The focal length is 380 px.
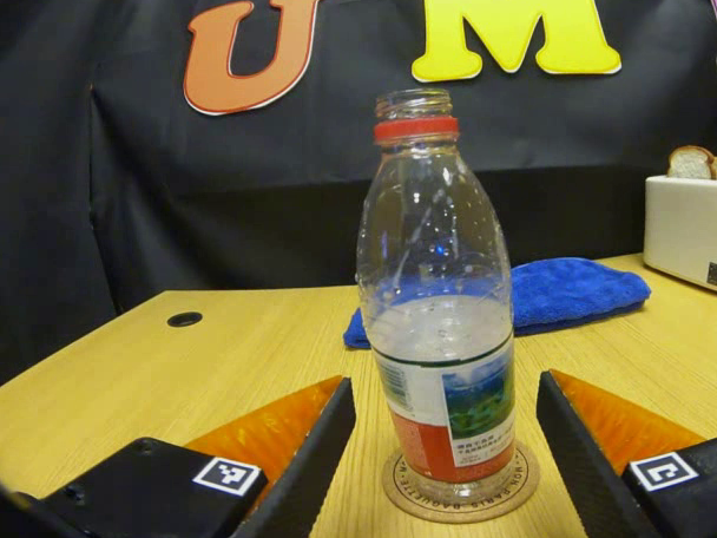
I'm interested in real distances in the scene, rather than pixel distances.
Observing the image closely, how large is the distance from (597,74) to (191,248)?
2.572 feet

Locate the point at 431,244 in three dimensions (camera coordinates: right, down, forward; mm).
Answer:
(23, -9, 118)

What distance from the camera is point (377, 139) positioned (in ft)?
0.402

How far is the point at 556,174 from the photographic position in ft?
1.586

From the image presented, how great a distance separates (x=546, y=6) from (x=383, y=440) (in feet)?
2.264

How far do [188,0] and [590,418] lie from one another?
0.969 m

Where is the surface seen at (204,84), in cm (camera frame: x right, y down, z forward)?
(-30.9, -36.3, 57.5)

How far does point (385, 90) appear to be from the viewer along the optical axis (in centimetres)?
51.6

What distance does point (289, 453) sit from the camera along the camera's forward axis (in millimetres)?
104

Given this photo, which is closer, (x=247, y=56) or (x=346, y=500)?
(x=346, y=500)

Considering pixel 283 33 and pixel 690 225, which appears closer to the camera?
pixel 690 225

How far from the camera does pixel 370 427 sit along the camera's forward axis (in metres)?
0.252

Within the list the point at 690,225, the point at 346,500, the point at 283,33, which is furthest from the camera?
the point at 283,33

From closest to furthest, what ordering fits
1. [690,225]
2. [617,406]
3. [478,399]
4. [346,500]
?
[617,406]
[478,399]
[346,500]
[690,225]

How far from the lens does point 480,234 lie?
0.390ft

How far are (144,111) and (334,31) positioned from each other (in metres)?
0.409

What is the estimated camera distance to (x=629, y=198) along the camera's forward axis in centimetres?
47.1

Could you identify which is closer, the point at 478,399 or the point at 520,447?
the point at 478,399

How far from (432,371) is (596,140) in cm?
52.8

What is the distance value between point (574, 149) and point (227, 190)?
0.571 meters

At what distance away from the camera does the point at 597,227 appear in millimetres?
508

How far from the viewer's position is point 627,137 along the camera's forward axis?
0.430 metres

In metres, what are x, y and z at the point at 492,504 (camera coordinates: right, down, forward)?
(0.059, 0.147, 0.155)
